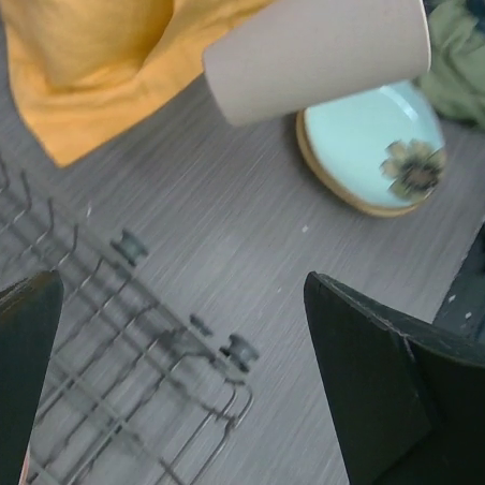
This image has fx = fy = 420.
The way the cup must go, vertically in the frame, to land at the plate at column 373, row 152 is down.
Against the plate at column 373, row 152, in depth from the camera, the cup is closer.
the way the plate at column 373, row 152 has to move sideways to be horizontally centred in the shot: left.
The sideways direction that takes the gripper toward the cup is right.
